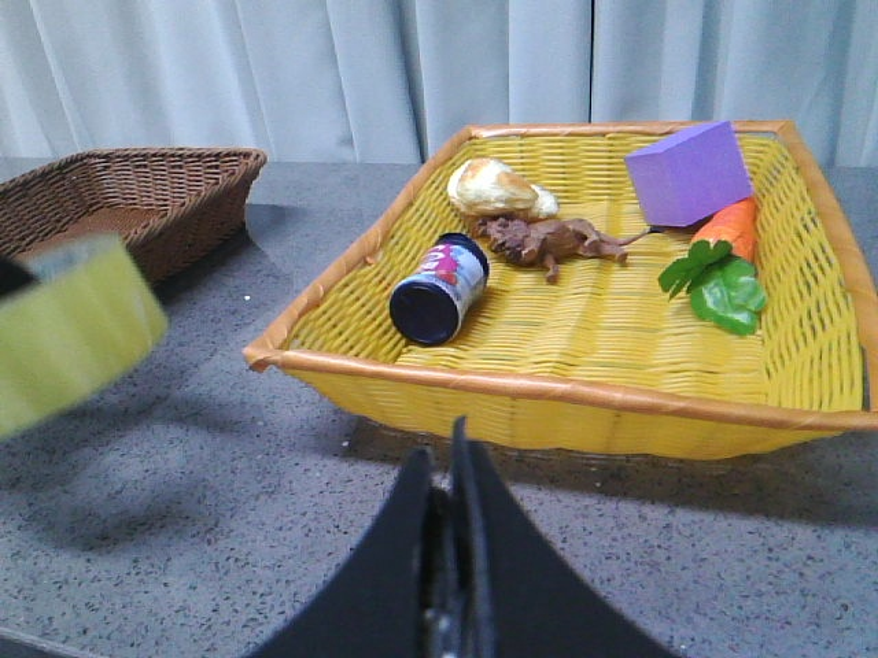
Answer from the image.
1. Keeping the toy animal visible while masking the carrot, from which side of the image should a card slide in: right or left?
right
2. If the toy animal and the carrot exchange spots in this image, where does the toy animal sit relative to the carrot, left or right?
right
